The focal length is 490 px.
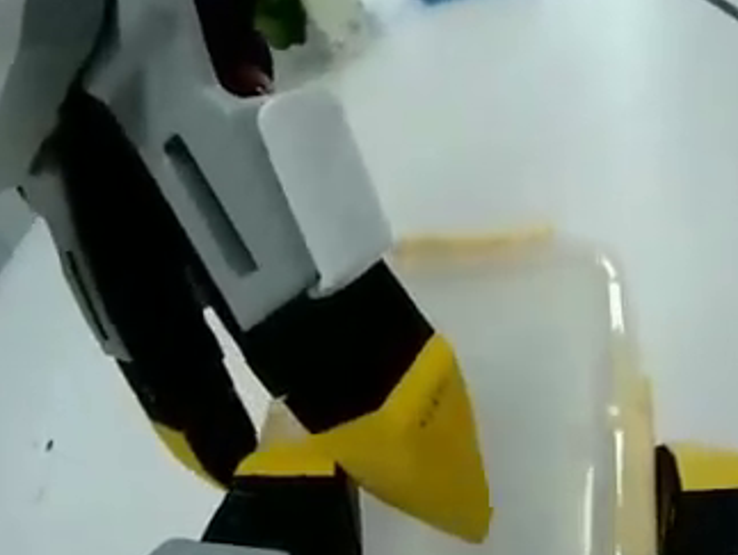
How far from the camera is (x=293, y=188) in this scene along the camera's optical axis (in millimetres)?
66

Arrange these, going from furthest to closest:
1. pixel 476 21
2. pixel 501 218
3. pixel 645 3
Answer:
pixel 476 21, pixel 645 3, pixel 501 218

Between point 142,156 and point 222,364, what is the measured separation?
8.6 cm

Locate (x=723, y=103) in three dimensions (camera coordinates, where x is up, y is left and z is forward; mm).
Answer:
(115, -233, 246)

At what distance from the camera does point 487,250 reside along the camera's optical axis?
0.261 metres

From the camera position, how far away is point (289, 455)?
10.0 centimetres

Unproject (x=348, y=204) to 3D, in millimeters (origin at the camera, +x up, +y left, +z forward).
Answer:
(10, 3, 70)

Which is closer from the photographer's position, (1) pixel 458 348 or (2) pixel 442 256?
(1) pixel 458 348

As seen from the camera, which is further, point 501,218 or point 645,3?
point 645,3

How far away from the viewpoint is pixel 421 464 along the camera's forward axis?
0.285 ft

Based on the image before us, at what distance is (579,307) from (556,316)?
1.2 cm

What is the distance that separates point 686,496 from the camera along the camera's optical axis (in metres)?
0.069

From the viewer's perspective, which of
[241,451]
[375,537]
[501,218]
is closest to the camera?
[241,451]

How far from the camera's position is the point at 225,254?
0.072 m

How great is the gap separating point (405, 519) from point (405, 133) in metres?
0.293

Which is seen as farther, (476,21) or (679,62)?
(476,21)

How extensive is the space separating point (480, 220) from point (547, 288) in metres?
0.069

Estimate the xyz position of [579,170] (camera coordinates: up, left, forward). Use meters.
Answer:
(0.065, -0.126, 0.269)

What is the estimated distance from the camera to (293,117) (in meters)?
0.065

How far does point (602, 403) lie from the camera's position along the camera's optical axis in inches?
7.05

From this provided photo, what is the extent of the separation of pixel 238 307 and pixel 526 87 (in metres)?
0.352

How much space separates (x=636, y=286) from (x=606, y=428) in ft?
0.240

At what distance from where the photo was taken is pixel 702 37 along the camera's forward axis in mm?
303
